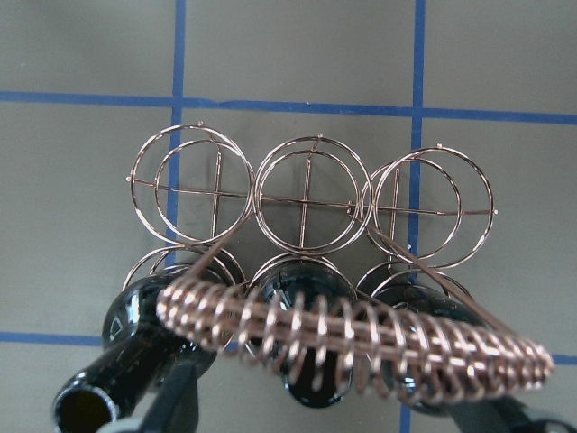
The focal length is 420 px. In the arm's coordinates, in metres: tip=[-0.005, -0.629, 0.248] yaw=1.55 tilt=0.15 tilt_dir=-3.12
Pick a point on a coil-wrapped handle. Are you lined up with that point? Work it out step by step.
Coil-wrapped handle: pixel (361, 347)
Where the gripper would land: (305, 289)
Gap right in the picture ≈ 0.005 m
Gap up in the picture ≈ 0.025 m (as if seen from straight overhead; perspective puts the point's pixel below the landing spot)
Picture right, in the arm's axes = (cos(yaw), sin(yaw)) = (cos(1.55), sin(1.55)) = (0.021, 1.000)
Picture up, in the arm's axes = (-sin(yaw), cos(yaw)) = (-1.000, 0.021)
Move = gap right · picture right + gap up · picture up = 0.005 · (0.021, 1.000) + 0.025 · (-1.000, 0.021) = (-0.025, 0.006) m
New position = tip + move = (-0.005, -0.629) + (-0.025, 0.006) = (-0.030, -0.623) m
Distance to move = √((-0.025)² + 0.006²) = 0.026 m
Lined up (within 0.02 m)? 0.026 ≥ 0.02, so no
